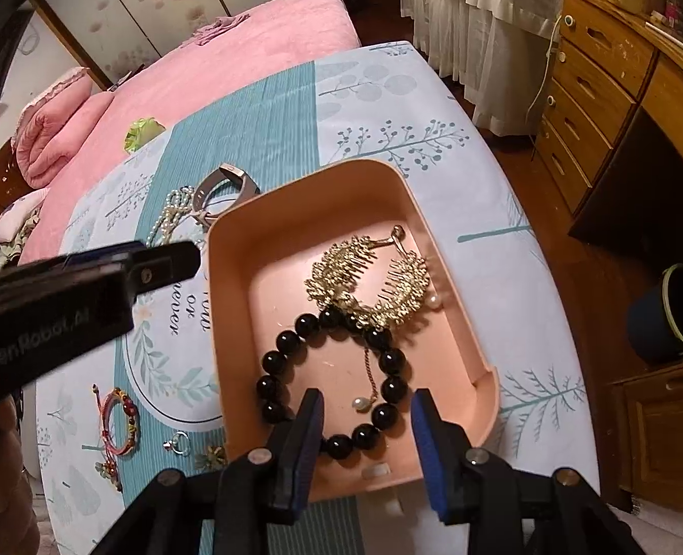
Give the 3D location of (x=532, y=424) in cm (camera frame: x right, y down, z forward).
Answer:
(10.7, 8.0, 13.6)

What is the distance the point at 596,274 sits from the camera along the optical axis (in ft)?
2.445

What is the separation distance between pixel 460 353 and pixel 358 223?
0.362 ft

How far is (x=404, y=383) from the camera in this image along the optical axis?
15.6 centimetres

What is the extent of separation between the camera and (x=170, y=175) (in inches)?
13.05

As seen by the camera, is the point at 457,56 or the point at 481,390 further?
the point at 457,56

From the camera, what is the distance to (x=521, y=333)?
15.9 centimetres

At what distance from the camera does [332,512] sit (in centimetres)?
14.4

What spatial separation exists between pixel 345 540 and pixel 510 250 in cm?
21.1

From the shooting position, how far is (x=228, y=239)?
20.6 centimetres

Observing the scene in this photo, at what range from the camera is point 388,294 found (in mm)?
187

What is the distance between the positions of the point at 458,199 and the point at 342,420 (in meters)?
0.168

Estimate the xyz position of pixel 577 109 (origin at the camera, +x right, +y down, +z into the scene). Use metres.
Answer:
(0.610, -0.484, 0.567)

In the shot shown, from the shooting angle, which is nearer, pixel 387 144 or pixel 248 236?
pixel 248 236

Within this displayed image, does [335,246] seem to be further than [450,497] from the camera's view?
Yes

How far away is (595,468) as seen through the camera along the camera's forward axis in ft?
0.363

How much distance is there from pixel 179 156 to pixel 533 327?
16.58 inches

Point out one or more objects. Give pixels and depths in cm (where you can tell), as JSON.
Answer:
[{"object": "tray", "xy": [315, 190], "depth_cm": 19.8}, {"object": "wooden dresser", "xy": [635, 89]}]
